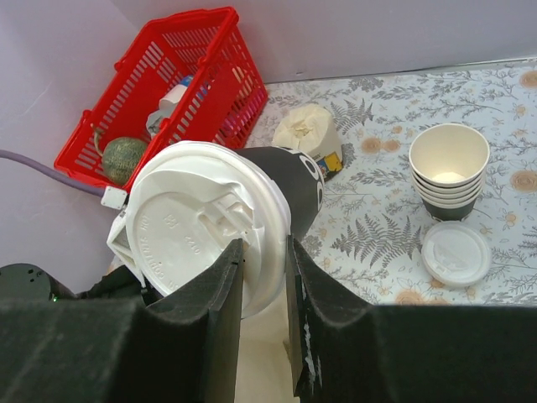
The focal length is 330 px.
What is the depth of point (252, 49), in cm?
82.7
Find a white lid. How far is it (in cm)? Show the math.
Location: (456, 252)
Opposite edges: (441, 281), (470, 228)
Apparent size = √((470 - 441)² + (281 - 228)²) = 60 px
Real size ≈ 9.1 cm
Distance = focal length · real size / apparent size = 330 · 9.1 / 60 = 50.0 cm
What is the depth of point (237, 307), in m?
0.118
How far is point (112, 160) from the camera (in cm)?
74.1
